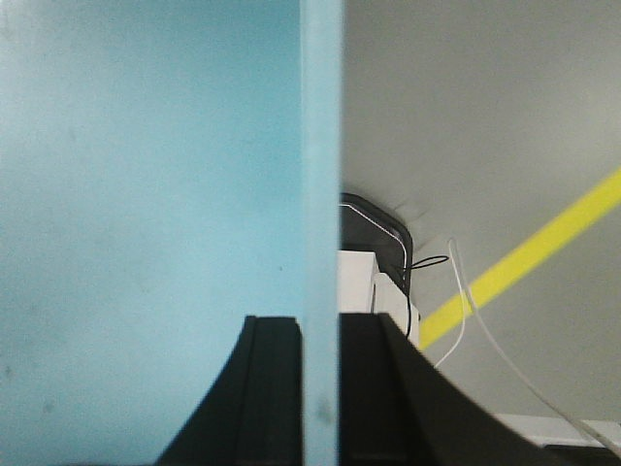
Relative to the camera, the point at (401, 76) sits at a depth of 101.4 centimeters.
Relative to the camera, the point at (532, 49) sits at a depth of 96.0 centimeters.
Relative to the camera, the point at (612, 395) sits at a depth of 106.5 centimeters.
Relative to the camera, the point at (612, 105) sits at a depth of 89.3 centimeters.
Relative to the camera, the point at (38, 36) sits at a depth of 17.8 centimeters.
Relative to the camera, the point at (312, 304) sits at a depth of 9.1 centimeters.
